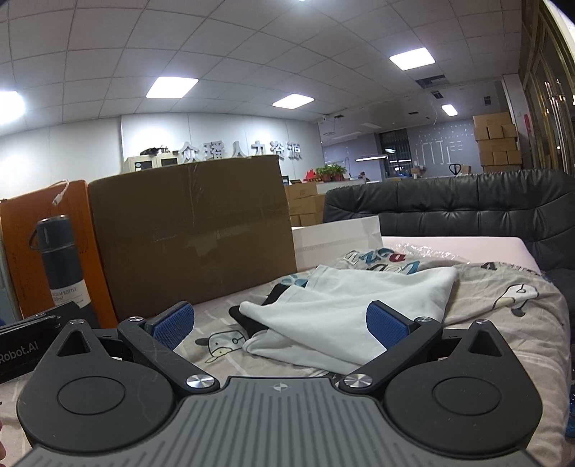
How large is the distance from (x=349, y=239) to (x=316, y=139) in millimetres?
5321

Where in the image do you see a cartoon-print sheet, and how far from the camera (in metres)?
[223, 341], 0.297 metres

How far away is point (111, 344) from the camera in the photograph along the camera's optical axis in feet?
0.246

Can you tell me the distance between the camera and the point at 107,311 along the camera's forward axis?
0.370 meters

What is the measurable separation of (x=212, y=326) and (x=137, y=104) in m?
3.801

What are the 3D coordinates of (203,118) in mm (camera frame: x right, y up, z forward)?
(-1208, 1952, 3991)

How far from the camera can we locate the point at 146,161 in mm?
3182

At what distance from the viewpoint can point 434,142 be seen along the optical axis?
4991mm

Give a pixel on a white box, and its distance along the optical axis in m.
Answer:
(338, 241), 0.672 m

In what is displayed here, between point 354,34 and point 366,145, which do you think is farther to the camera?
point 366,145

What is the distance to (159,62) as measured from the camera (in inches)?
86.56

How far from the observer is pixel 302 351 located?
263 mm

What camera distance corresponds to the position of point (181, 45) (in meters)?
2.008

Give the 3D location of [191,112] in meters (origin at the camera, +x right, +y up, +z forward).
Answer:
(-1.390, 2.031, 3.860)

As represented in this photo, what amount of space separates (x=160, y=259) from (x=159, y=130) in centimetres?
388.5

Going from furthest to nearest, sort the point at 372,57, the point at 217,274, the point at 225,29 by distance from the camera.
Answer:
the point at 372,57 → the point at 225,29 → the point at 217,274

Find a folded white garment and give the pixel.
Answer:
[345,305]

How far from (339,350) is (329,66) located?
3.685 metres

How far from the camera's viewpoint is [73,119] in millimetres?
2696

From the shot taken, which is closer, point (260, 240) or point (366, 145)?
point (260, 240)
